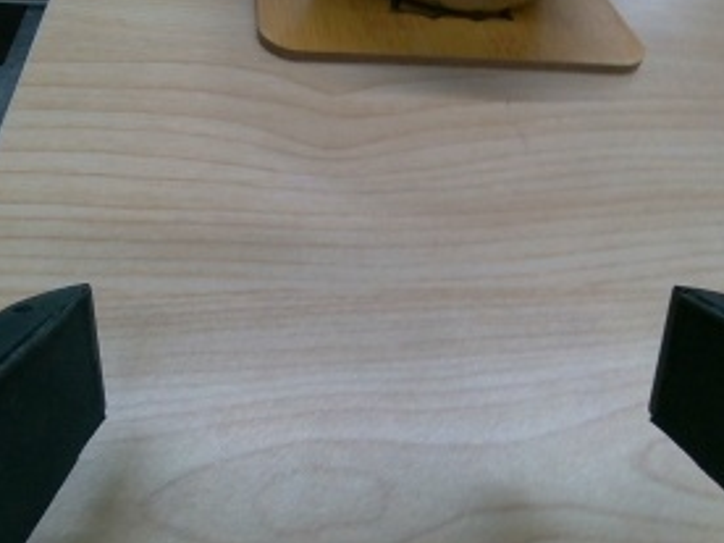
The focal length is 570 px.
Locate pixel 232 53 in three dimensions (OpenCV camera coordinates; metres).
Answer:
(-0.042, -0.070, 0.180)

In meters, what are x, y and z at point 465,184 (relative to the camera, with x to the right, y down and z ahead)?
(0.028, -0.024, 0.161)

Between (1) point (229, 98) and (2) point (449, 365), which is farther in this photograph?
(1) point (229, 98)

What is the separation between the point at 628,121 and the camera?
19.1 cm

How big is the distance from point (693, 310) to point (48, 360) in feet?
0.297

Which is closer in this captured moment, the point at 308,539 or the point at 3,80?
the point at 308,539

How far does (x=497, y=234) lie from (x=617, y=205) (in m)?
0.041

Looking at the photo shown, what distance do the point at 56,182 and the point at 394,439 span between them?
0.338 ft

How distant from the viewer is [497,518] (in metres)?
0.108

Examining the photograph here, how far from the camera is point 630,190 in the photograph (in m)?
0.171

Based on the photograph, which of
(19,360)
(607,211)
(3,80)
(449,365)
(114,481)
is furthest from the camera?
(3,80)

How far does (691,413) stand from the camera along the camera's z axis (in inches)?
3.43

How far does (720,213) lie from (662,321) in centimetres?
5.1

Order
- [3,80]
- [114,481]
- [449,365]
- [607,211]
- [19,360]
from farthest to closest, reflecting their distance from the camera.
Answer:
[3,80]
[607,211]
[449,365]
[114,481]
[19,360]

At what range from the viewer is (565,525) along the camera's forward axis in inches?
4.32

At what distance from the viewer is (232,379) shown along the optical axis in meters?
0.116

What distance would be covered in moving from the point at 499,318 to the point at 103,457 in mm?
90

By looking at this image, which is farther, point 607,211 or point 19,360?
point 607,211

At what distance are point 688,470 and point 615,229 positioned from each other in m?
0.066

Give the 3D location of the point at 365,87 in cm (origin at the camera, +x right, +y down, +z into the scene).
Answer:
(0.1, -5.8, 18.0)

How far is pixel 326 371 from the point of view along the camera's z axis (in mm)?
120

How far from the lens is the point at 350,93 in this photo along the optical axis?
177 millimetres

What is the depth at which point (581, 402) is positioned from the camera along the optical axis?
0.126 m
